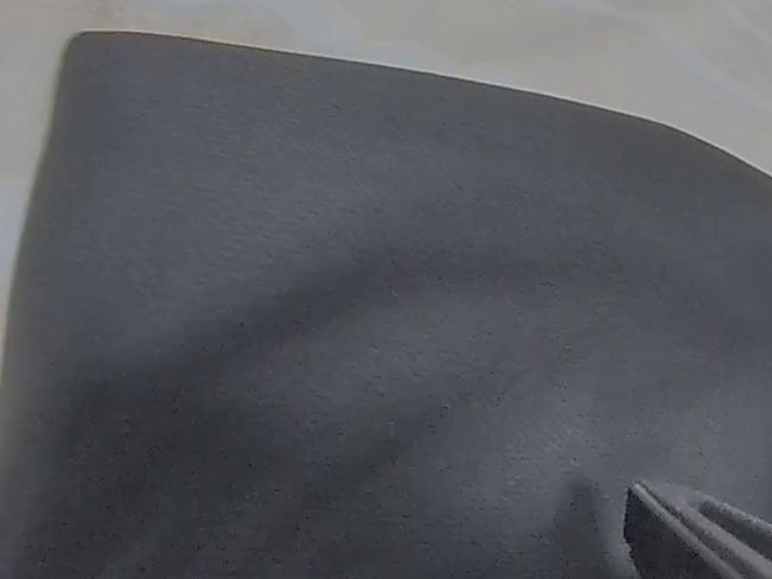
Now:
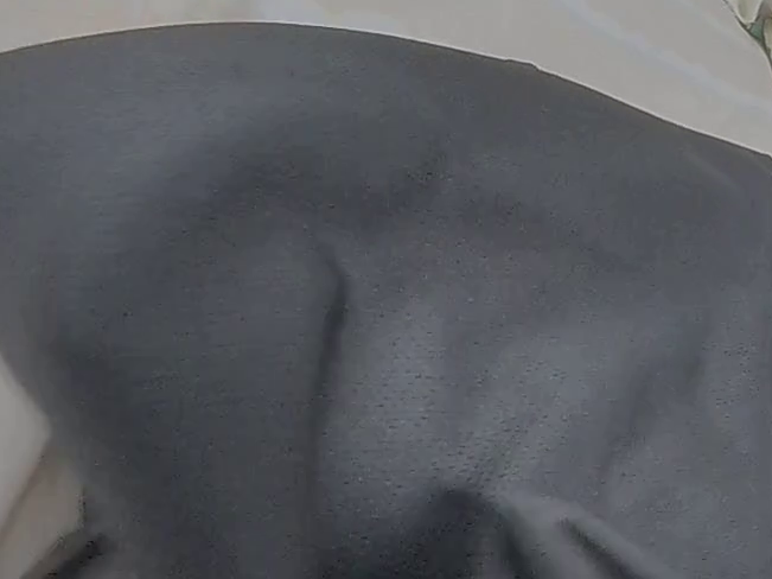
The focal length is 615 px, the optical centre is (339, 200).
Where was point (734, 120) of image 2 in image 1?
out of view
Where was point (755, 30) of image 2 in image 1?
out of view
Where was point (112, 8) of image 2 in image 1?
hidden
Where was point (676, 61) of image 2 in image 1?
out of view
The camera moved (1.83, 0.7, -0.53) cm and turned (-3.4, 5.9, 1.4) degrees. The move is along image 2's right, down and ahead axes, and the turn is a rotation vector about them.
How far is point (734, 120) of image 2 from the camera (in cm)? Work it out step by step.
Same point in image 1: out of view, so can't triangulate
Depth by eye ~ 32.2 cm
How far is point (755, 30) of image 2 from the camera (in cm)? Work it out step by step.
Same point in image 1: out of view, so can't triangulate
Depth by eye ~ 43.6 cm
